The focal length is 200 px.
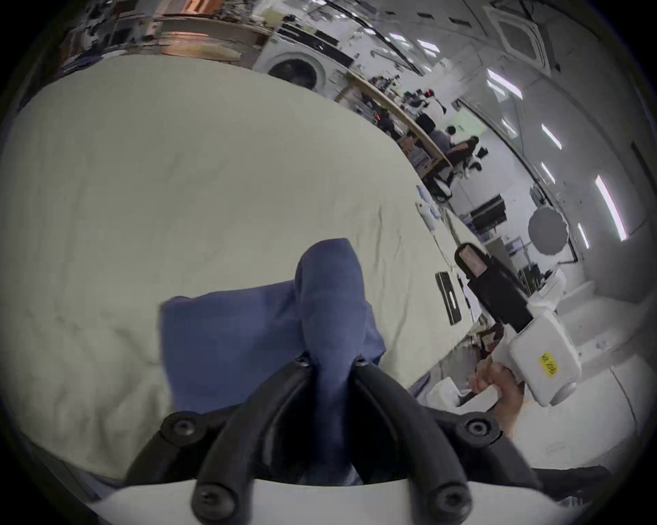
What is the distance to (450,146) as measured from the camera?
2870 millimetres

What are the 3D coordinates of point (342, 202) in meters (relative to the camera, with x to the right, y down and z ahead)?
(0.030, -0.127, 0.398)

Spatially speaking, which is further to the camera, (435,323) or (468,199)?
(468,199)

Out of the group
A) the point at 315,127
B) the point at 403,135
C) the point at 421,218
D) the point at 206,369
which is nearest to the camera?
the point at 206,369

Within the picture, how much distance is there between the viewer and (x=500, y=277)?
6.65 inches

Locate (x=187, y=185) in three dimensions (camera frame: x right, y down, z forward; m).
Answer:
(-0.194, -0.106, 0.212)

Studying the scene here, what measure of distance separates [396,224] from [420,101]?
14.303ft

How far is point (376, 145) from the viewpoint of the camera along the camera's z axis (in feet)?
2.519

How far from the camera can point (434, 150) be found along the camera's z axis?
1.766m

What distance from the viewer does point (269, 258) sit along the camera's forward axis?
0.250 m

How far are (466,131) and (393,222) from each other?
5323mm

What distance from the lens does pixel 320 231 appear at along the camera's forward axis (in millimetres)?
324

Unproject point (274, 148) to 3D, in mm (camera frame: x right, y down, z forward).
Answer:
(-110, -233, 347)

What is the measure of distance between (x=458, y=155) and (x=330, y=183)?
3855 millimetres

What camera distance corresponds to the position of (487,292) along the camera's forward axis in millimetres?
175

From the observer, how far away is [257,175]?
0.958ft

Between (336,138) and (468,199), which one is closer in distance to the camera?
(336,138)

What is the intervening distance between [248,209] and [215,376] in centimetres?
21.7

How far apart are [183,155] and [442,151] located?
4.162 meters

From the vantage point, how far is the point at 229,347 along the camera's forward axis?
17.1 centimetres

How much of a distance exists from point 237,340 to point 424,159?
186.68 inches

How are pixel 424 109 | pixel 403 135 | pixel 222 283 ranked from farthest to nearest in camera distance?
pixel 403 135 → pixel 424 109 → pixel 222 283

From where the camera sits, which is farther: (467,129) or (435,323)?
(467,129)
